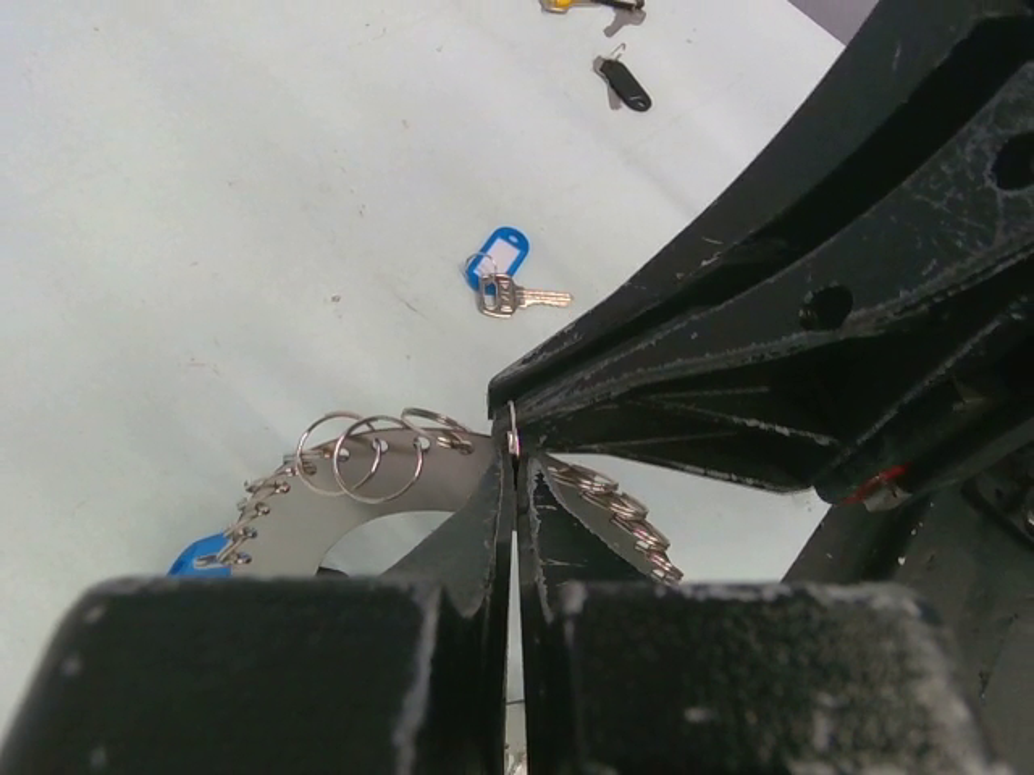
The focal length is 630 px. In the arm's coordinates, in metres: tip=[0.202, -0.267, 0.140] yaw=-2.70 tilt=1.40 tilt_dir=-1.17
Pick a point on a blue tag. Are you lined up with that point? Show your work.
Blue tag: at (504, 251)
Going straight down, the gripper lands at: (438, 586)
Offset right in the picture ≈ 0.025 m
Offset up in the picture ≈ 0.182 m
Picture right, in the arm's axes = (cos(yaw), sin(yaw)) = (cos(-2.70), sin(-2.70)) = (-0.904, -0.427)
Picture up, in the arm's axes = (-sin(yaw), cos(yaw)) = (0.427, -0.904)
Move = offset right · picture right + offset up · picture up = 0.025 · (-0.904, -0.427) + 0.182 · (0.427, -0.904) = (0.055, -0.175) m
New position = tip + move = (0.202, -0.267) + (0.055, -0.175) = (0.257, -0.442) m
Length of the move = √(0.055² + (-0.175)²) = 0.183 m
Lined up (within 0.02 m)? 0.183 ≥ 0.02, so no
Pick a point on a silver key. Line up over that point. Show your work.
Silver key: at (501, 297)
Going straight down, the gripper lands at: (438, 586)
Offset right in the picture ≈ 0.024 m
Offset up in the picture ≈ 0.148 m
Picture right, in the arm's axes = (cos(yaw), sin(yaw)) = (cos(-2.70), sin(-2.70)) = (-0.904, -0.427)
Picture up, in the arm's axes = (-sin(yaw), cos(yaw)) = (0.427, -0.904)
Move = offset right · picture right + offset up · picture up = 0.024 · (-0.904, -0.427) + 0.148 · (0.427, -0.904) = (0.042, -0.144) m
New position = tip + move = (0.202, -0.267) + (0.042, -0.144) = (0.244, -0.411) m
Length of the move = √(0.042² + (-0.144)²) = 0.150 m
Lined up already (within 0.02 m)? 0.150 ≥ 0.02, so no
